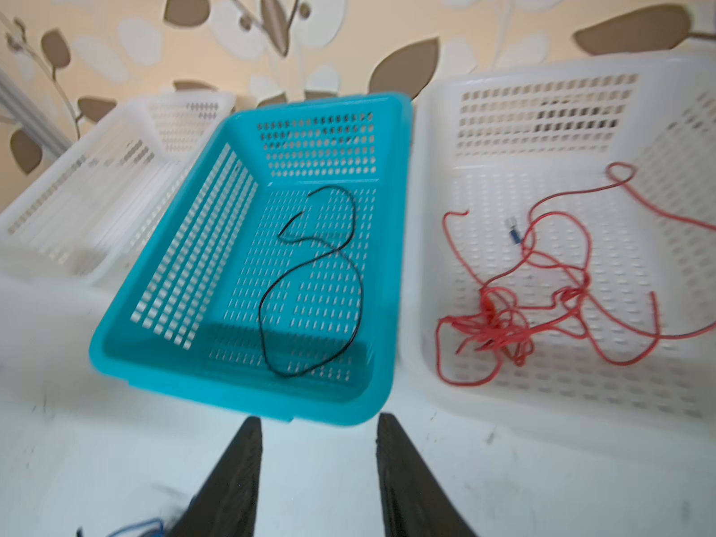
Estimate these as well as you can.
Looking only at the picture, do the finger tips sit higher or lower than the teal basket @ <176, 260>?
lower
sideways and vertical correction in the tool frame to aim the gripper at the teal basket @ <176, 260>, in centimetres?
left 16.0 centimetres / down 6.3 centimetres
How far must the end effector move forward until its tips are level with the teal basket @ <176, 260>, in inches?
roughly 9.6 inches
